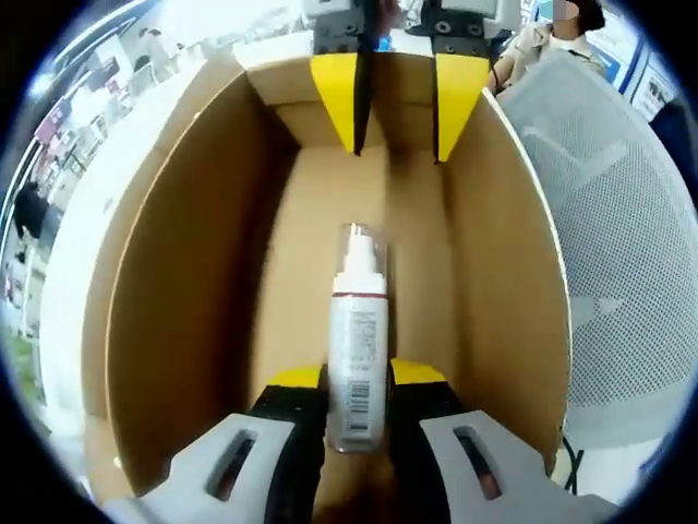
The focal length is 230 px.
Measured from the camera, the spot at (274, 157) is 17.6 cm away.
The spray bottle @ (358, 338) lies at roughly 10.2 cm from the camera.
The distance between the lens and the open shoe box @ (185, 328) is 9.1 cm.
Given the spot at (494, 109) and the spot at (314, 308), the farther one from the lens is the spot at (314, 308).
